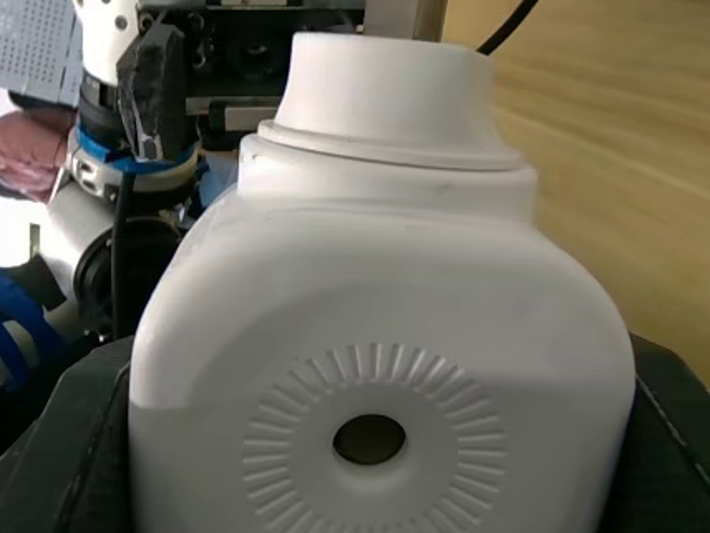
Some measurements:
(1) Say the depth of the surface at (306, 150). Reply in plain English.
Solution: I'd say 7.2 cm.
(2) Does the surface at (327, 188) lie beyond 3 cm of the camera? Answer yes or no.
Solution: yes
(3) I'd like to know which is nearer the camera: the surface at (377, 231) or the surface at (636, 125). Reply in plain English.
Solution: The surface at (377, 231) is closer.
